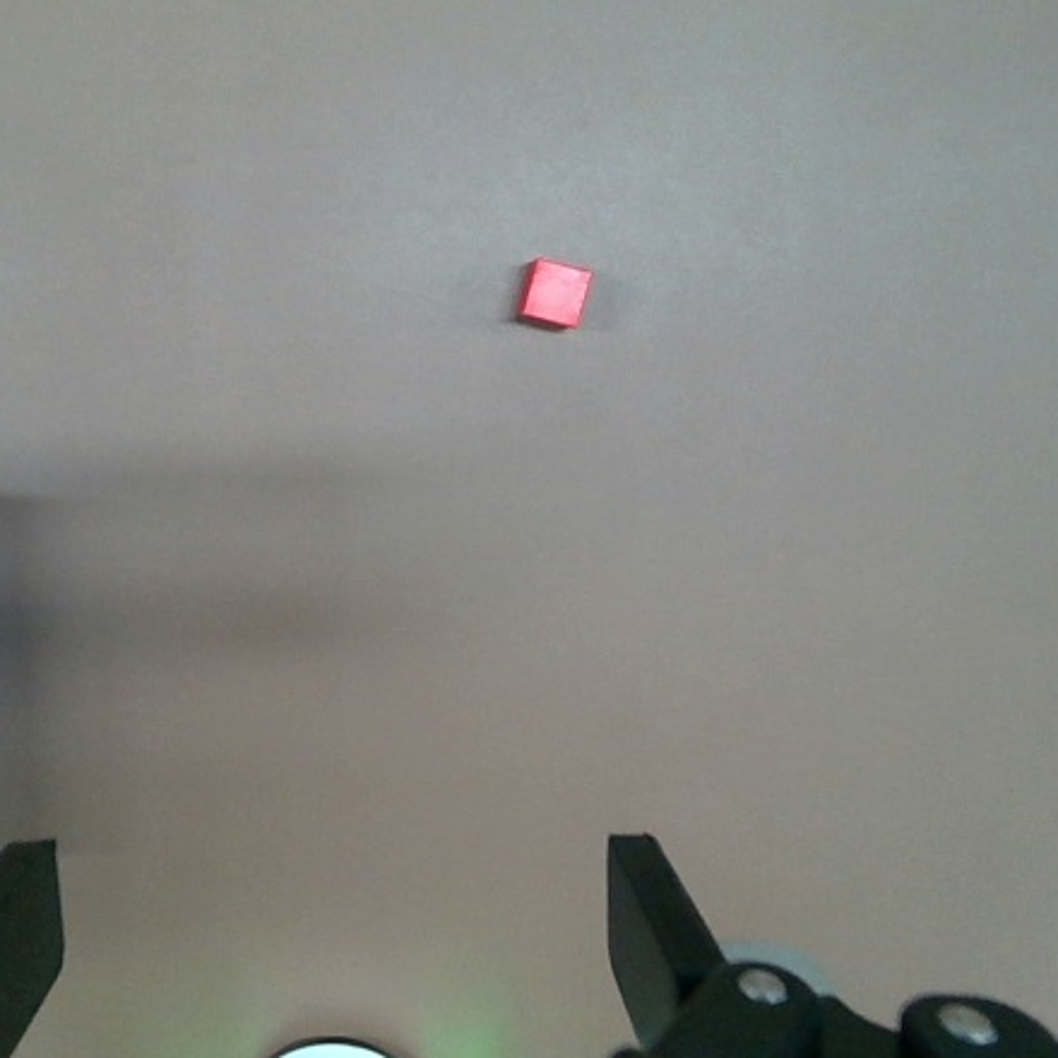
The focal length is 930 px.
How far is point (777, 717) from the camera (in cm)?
65.0
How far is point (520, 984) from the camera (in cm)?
69.6
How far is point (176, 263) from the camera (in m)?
0.595
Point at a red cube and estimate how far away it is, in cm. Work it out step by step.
Pixel: (554, 284)
Endpoints: (524, 287), (583, 302)
Size in pixels = sqrt((583 - 524)^2 + (302 - 287)^2) = 61 px
True size ≈ 3.6 cm
Distance = focal length * true size / size in pixels = 930 * 3.6 / 61 = 54.9 cm
